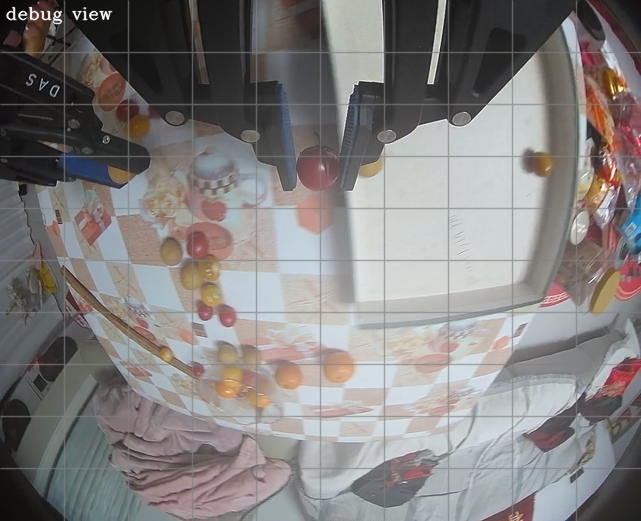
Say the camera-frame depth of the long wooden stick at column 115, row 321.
Approximately 0.296 m
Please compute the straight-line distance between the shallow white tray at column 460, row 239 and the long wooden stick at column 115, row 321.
Approximately 0.491 m
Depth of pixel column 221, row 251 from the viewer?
Approximately 0.223 m
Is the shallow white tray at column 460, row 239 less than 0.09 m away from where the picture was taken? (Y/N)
N
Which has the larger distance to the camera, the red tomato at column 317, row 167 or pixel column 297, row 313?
Pixel column 297, row 313
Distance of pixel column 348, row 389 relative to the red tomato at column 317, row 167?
Approximately 0.315 m
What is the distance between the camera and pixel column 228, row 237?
Approximately 0.216 m
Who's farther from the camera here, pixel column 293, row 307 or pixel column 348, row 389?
Pixel column 348, row 389
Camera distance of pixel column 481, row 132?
Approximately 0.147 m
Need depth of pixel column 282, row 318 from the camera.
Approximately 0.254 m
